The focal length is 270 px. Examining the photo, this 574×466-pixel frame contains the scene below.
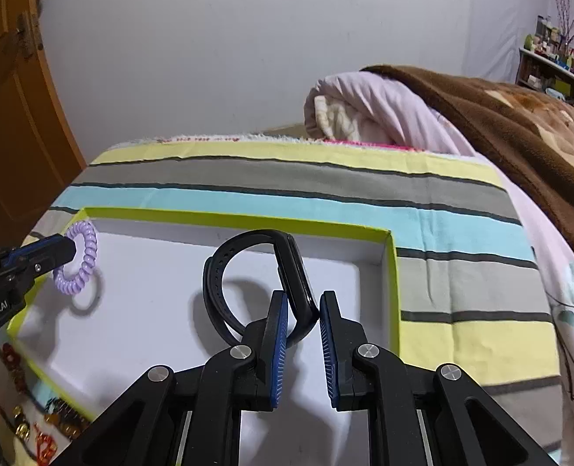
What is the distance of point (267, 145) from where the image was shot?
30.0cm

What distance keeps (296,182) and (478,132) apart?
36.4 cm

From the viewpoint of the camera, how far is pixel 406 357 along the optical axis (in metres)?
0.134

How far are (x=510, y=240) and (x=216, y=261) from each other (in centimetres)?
23.4

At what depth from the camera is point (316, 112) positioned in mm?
542

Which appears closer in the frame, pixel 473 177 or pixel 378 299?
pixel 378 299

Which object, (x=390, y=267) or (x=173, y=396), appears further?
(x=390, y=267)

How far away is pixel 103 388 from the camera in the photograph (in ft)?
0.416

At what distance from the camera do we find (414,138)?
36.7cm

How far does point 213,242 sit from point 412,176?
0.194 metres

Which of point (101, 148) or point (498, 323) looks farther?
point (101, 148)

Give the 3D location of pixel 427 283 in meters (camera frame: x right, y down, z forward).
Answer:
(0.096, 0.035, 0.164)

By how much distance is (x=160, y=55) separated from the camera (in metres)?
0.862

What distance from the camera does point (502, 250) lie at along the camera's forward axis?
0.557ft

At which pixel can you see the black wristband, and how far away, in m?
[215,284], 0.138 m

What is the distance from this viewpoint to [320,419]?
116 millimetres

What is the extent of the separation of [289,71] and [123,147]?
0.950 meters

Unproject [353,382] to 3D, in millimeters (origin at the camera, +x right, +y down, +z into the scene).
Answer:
(18, 42, 66)
